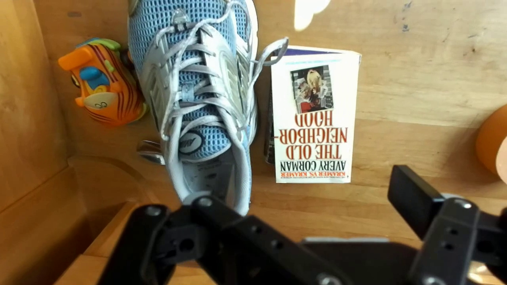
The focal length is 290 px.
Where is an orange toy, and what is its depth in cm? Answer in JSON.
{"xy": [118, 95], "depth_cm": 38.6}
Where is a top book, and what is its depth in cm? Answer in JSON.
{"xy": [315, 122], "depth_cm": 38.1}
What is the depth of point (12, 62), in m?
0.379
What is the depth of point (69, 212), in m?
0.493
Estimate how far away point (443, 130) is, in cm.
41.6
